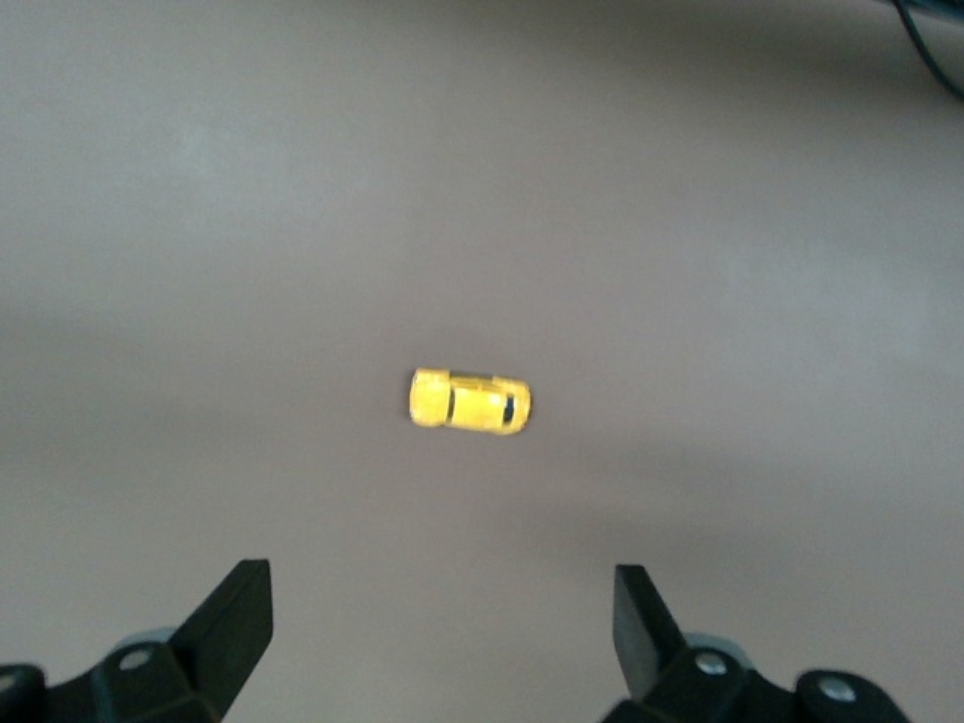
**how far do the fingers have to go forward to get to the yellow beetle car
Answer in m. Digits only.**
0.330

